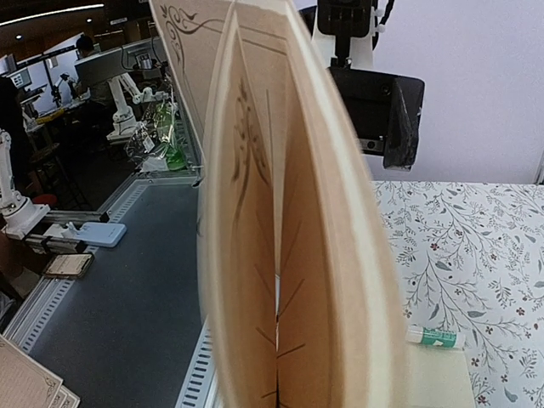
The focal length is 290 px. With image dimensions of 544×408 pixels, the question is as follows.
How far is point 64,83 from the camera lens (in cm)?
279.9

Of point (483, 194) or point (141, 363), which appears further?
point (483, 194)

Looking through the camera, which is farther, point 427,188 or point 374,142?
point 427,188

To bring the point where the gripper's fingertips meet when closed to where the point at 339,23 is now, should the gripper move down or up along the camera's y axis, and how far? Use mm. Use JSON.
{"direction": "up", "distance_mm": 170}

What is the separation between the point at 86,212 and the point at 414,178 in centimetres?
90.3

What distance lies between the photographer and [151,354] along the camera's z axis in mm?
85

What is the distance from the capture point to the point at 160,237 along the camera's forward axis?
604 mm

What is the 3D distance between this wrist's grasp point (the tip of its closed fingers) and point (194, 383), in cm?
32.7

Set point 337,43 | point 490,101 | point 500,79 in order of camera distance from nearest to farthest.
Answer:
1. point 337,43
2. point 500,79
3. point 490,101

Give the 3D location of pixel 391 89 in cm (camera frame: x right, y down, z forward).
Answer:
(8.0, -7.7, 17.6)

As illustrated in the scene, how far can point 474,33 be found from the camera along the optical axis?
0.47 metres

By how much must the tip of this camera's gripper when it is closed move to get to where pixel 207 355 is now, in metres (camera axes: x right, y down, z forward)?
(-0.095, 0.167, 0.277)

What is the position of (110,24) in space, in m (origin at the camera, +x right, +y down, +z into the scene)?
(-0.439, -0.480, 0.593)

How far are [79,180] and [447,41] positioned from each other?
11.541ft

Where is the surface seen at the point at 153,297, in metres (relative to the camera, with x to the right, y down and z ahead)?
(-0.213, 0.168, 0.467)

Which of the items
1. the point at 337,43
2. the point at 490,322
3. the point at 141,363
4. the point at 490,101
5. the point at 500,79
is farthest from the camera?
the point at 490,101

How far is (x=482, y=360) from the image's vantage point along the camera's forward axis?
0.953ft

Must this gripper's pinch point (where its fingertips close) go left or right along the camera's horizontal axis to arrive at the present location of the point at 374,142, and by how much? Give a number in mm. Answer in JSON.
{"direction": "right", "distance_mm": 74}

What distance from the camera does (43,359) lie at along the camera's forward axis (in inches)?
13.81

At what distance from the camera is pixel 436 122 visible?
621 mm

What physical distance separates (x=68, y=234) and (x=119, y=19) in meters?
0.59

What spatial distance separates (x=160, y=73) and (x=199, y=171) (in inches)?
13.99

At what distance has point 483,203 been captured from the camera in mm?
561

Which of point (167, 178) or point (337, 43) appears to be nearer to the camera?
point (337, 43)

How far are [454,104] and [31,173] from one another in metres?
2.94

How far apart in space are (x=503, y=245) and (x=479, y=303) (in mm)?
170

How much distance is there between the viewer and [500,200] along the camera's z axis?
0.56m
